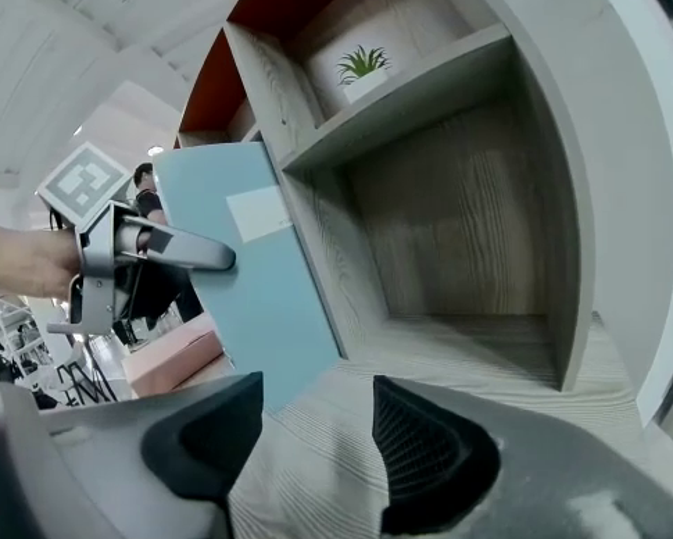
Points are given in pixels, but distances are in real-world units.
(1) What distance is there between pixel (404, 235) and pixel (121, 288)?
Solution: 0.349 metres
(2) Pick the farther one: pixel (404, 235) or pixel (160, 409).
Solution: pixel (404, 235)
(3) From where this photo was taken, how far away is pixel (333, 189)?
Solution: 0.297 metres
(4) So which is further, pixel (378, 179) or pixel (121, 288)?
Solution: pixel (378, 179)
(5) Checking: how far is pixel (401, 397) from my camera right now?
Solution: 0.076 metres
